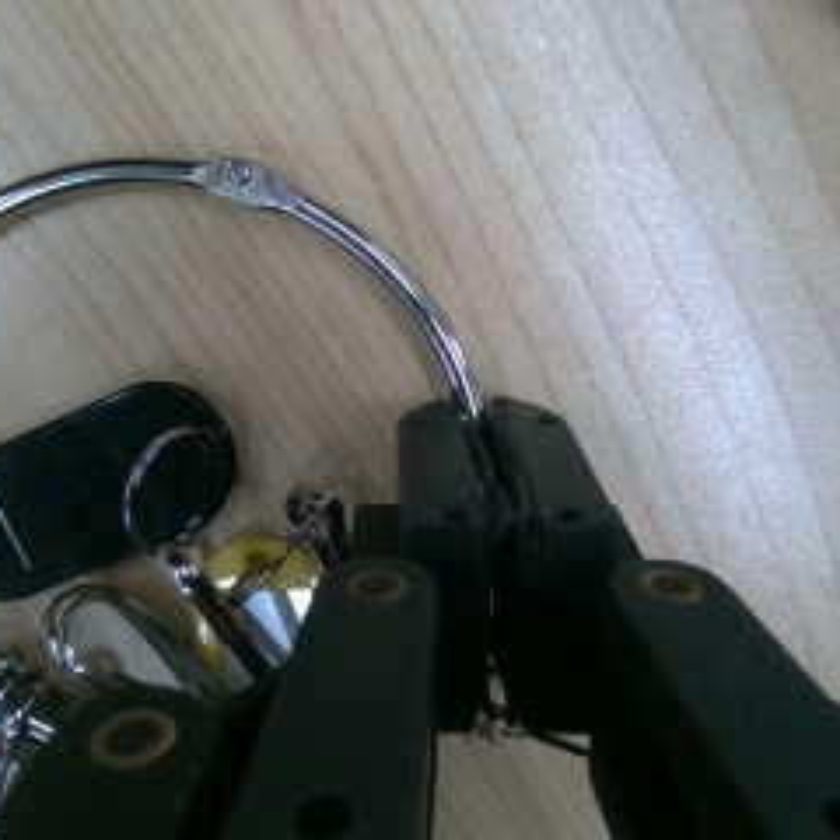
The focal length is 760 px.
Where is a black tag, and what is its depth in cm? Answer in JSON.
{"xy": [22, 519], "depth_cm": 10.6}
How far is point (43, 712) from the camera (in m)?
0.10
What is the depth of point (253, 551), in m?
0.11
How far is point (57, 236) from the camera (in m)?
0.10
